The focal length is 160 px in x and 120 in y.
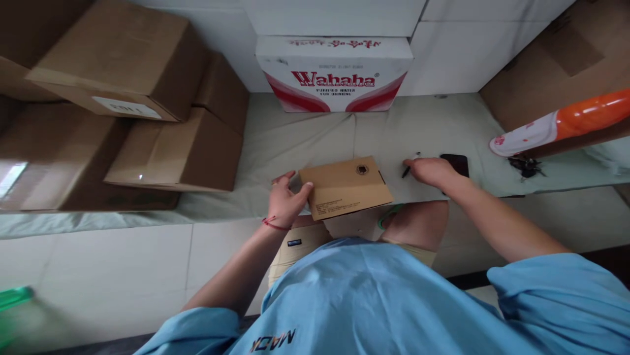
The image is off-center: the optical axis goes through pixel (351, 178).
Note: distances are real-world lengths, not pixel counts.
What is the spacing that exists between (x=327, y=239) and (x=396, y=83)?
0.632m

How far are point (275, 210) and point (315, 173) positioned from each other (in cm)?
14.0

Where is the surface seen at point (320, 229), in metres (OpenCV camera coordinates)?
(-0.101, 0.225, 0.512)

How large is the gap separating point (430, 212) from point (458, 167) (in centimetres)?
19.8

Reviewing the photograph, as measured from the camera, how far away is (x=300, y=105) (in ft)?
1.506

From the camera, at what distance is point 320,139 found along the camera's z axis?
1.537ft

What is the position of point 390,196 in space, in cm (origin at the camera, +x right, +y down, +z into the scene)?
(9.1, 5.6, 36.3)

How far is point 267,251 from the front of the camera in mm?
269

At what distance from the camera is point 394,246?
15.57 inches

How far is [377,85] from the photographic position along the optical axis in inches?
15.95

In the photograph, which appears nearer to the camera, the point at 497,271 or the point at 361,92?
the point at 497,271

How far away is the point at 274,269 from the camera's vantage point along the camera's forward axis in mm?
418

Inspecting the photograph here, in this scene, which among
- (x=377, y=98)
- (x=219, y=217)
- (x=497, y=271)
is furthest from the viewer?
(x=377, y=98)

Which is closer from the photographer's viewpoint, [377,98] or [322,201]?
[322,201]

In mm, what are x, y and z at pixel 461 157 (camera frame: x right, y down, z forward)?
(340, -81, 482)

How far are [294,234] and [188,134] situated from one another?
37.3cm

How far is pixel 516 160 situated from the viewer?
49.0 centimetres

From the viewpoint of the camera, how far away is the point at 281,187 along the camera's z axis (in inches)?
12.01

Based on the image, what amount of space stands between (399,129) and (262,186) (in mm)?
465

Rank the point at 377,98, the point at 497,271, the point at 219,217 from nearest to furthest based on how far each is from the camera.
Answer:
the point at 497,271, the point at 219,217, the point at 377,98

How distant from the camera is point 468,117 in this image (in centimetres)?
55.1

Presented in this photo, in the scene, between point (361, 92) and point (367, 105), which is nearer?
point (361, 92)

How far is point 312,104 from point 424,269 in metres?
0.582
